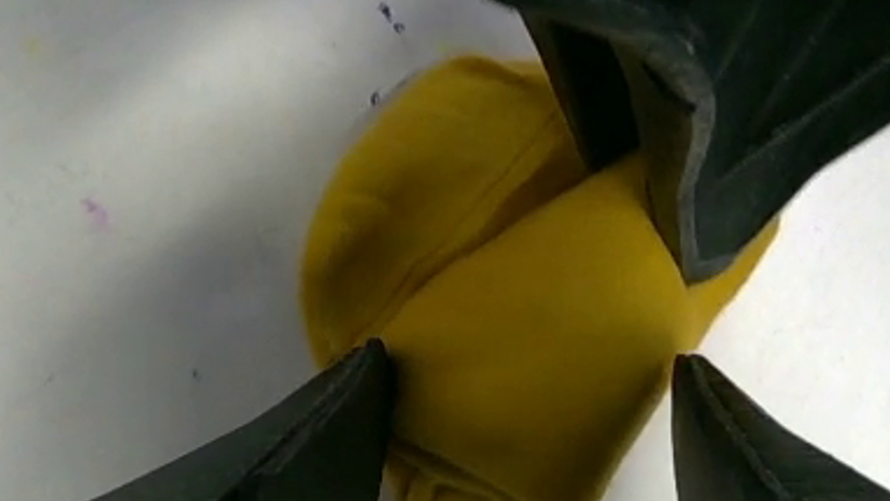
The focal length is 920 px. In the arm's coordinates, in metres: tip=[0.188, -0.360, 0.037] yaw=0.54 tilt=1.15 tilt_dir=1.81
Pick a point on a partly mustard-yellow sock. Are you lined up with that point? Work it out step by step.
Partly mustard-yellow sock: pixel (513, 278)
Going straight down, the gripper lands at: (528, 370)
Offset right in the picture ≈ -0.004 m
Offset up in the picture ≈ 0.014 m
Picture right, in the arm's axes = (cos(yaw), sin(yaw)) = (cos(0.54), sin(0.54)) = (0.858, 0.514)
Picture up, in the arm's axes = (-sin(yaw), cos(yaw)) = (-0.514, 0.858)
Move = offset right × picture right + offset up × picture up = -0.004 × (0.858, 0.514) + 0.014 × (-0.514, 0.858) = (-0.011, 0.010) m
Target = tip + move = (0.188, -0.360) + (-0.011, 0.010) = (0.177, -0.350) m
Length of the move = √((-0.011)² + 0.010²) = 0.015 m
Lined up (within 0.02 m)? 0.015 < 0.02, so yes
